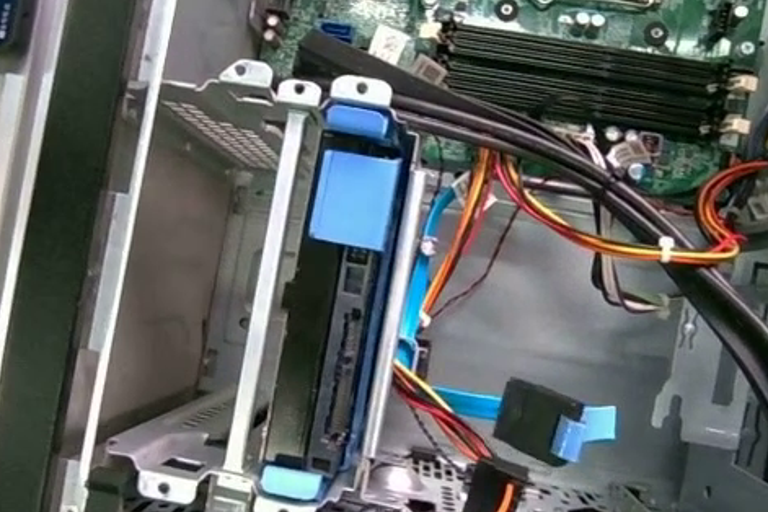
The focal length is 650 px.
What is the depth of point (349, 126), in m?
0.182
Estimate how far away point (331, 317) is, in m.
0.190
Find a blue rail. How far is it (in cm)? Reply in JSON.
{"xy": [349, 191], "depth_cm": 18.6}
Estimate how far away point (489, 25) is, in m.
0.325
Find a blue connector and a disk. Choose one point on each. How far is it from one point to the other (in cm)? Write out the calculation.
Blue connector: pixel (556, 419), depth ≈ 13.1 cm
Disk: pixel (335, 351), depth ≈ 18.9 cm
Gap across the image ≈ 5.0 cm
Depth gap = 18.9 − 13.1 = 5.8 cm
Distance = √(gap across the image² + depth gap²) = √(5.0² + 5.8²) = 7.7 cm
